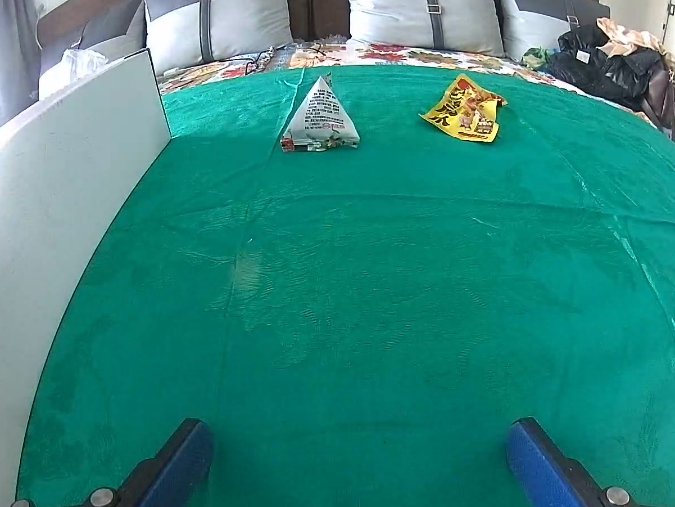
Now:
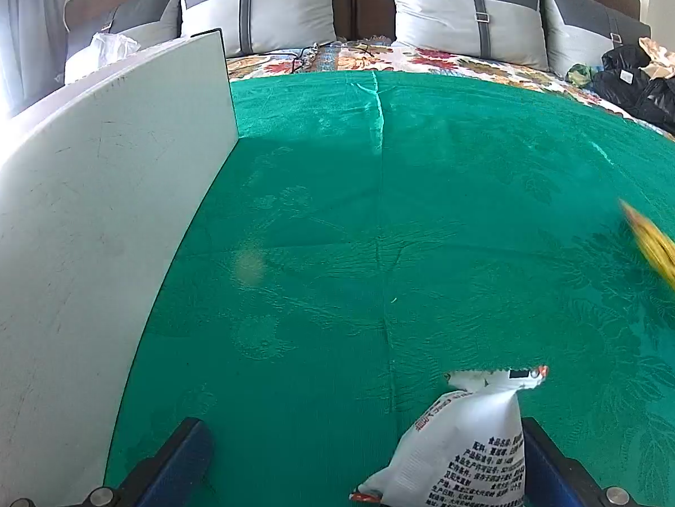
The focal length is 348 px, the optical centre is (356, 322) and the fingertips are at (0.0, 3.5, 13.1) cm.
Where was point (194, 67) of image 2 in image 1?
[125, 86]
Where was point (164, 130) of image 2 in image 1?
[98, 138]
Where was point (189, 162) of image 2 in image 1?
[120, 161]
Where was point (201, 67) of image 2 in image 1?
[131, 85]
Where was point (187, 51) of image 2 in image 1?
[119, 71]
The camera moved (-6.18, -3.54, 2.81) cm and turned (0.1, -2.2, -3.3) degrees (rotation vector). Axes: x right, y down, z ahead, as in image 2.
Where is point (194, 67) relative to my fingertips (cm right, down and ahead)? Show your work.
Same point in image 1: (125, 86)
Lens distortion: too large to triangulate
Estimated depth: about 15.2 cm
Right of the camera: about -9.9 cm
Down from the camera: about -15.6 cm
From the fingertips = (right, down, depth) - fingertips = (-9.9, -15.6, 15.2) - (0.0, 3.5, 13.1) = (-9.9, -19.1, 2.1) cm
Would the fingertips close on that exact spot? no
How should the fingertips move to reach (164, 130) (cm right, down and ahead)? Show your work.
Same point in image 1: (98, 138)
Lens distortion: too large to triangulate
Estimated depth: about 13.8 cm
Right of the camera: about -9.8 cm
Down from the camera: about -9.8 cm
From the fingertips = (right, down, depth) - fingertips = (-9.8, -9.8, 13.8) - (0.0, 3.5, 13.1) = (-9.8, -13.3, 0.7) cm
Would the fingertips close on that exact spot? no
